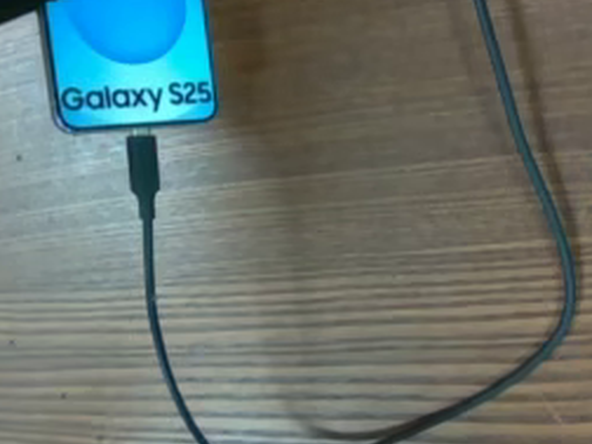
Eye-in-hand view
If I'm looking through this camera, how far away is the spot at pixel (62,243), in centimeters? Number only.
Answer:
39.2
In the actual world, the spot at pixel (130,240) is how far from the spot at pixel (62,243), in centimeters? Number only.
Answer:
4.2
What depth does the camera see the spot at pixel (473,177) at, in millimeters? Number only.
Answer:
320
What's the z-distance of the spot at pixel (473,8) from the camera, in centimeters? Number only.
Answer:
31.6
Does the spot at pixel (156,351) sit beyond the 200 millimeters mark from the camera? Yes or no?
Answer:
yes
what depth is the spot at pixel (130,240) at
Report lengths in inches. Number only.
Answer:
14.9
